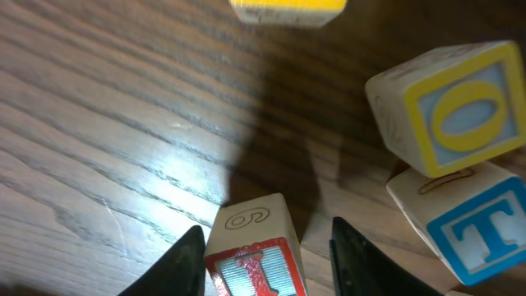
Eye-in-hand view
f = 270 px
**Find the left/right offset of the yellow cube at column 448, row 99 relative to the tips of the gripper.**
51 mm to the right

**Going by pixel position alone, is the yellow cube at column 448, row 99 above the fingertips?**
yes

